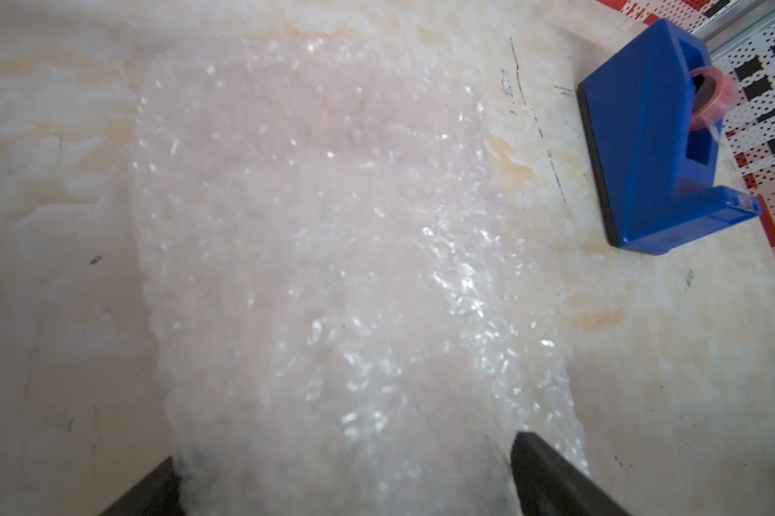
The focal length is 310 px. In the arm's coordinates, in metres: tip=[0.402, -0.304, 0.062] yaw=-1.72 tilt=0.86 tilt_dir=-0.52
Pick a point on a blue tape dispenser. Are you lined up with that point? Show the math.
Blue tape dispenser: pixel (655, 158)
Where the gripper would land if it went straight down: (320, 430)
Gap right in the image ≈ 0.229 m
Gap up in the image ≈ 0.162 m
Image right, in the arm's axes = (cos(yaw), sin(yaw)) = (cos(-1.72), sin(-1.72)) = (-0.149, -0.989)
Image up, in the arm's axes = (-sin(yaw), cos(yaw)) = (0.989, -0.149)
Move = gap right × image right + gap up × image up = 0.229 × (-0.149, -0.989) + 0.162 × (0.989, -0.149) = (0.126, -0.251) m
Target = tip + move = (0.402, -0.304) + (0.126, -0.251) = (0.528, -0.555) m
Distance to move = √(0.126² + (-0.251)²) = 0.281 m
Lined up (within 0.02 m)? 0.281 ≥ 0.02, so no
